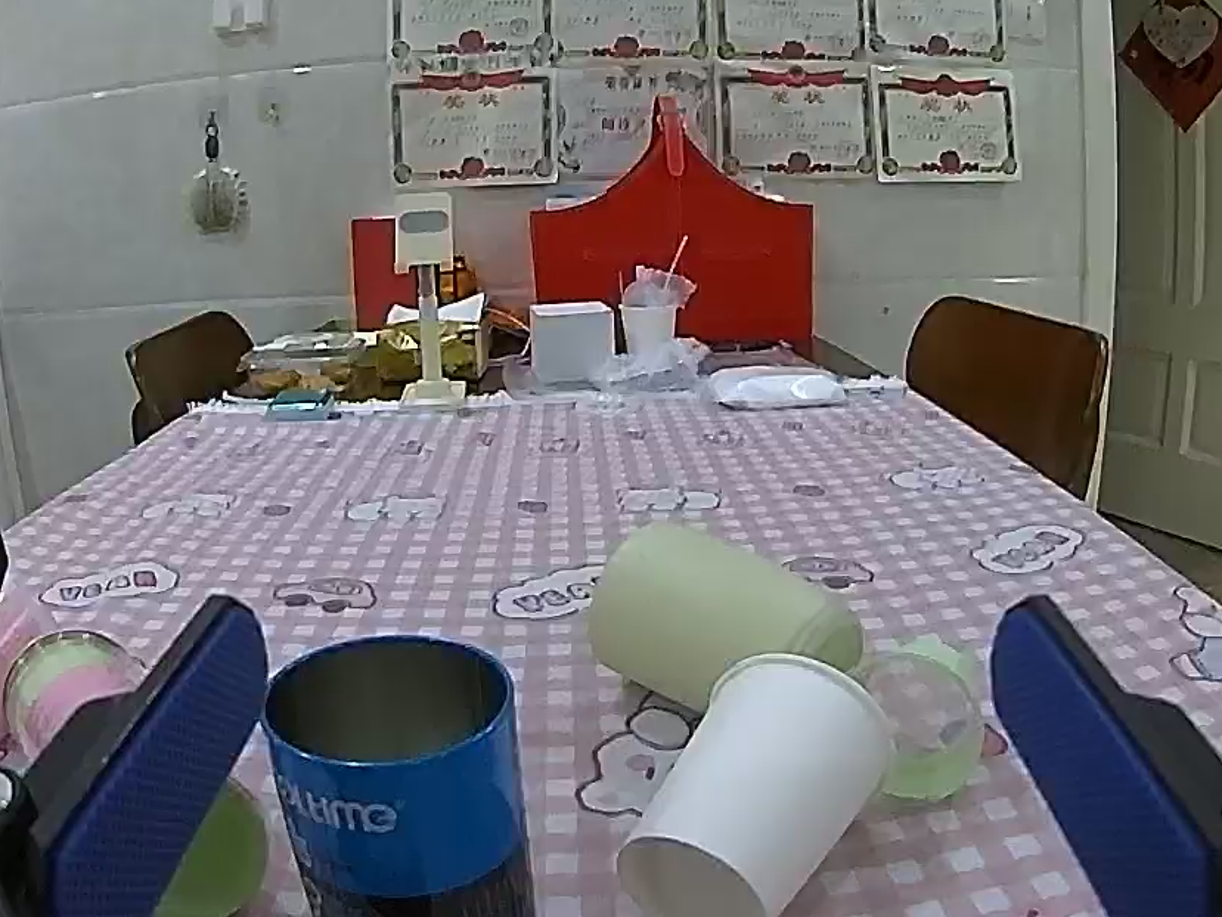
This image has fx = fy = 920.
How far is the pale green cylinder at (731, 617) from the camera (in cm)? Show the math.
True size ≈ 7.4 cm
Endpoints: (693, 710), (758, 553)
Size in the image = √((758 − 693)² + (710 − 553)²) = 170 px
Distance from the camera = focal length × true size ÷ size in the image = 920 × 7.4 ÷ 170 = 40.0 cm
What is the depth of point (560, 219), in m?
1.302
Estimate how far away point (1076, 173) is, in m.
1.532
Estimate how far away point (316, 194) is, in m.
1.462
